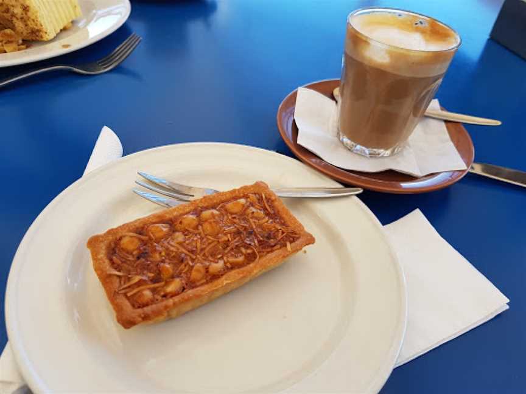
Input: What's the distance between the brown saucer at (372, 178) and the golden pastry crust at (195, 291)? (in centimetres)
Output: approx 15.5 centimetres
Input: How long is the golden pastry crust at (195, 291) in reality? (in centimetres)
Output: Estimated 11.3 centimetres.
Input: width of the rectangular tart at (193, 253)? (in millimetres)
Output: 55 millimetres or so.
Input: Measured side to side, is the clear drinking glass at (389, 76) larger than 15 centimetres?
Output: No.
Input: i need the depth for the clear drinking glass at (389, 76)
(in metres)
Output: The depth is 0.352 metres.
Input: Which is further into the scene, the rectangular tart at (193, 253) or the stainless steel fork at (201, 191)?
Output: The more distant is the stainless steel fork.
